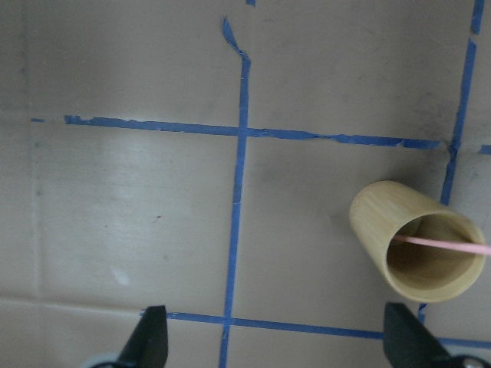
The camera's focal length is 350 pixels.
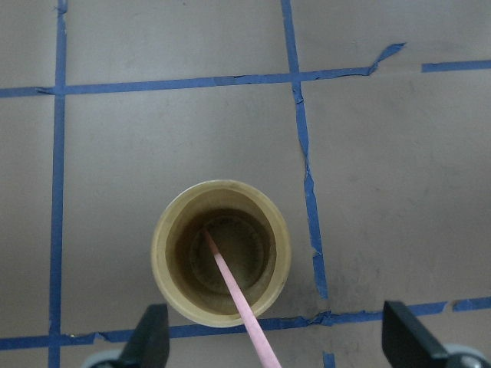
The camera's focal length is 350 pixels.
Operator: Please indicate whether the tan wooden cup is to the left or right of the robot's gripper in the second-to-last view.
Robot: right
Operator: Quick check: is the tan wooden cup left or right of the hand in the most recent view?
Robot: left
